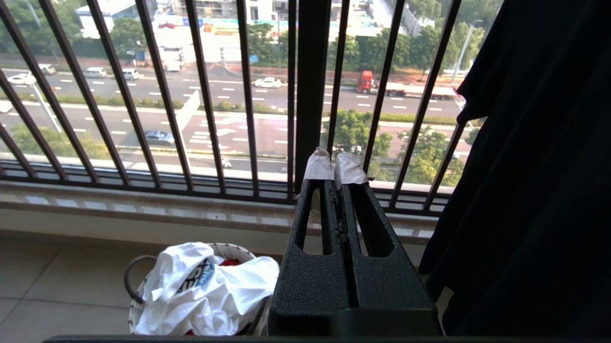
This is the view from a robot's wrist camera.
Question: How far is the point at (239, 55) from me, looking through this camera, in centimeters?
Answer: 84.0

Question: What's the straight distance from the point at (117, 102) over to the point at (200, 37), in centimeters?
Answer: 37.7

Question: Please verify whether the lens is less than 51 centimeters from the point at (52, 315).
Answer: No

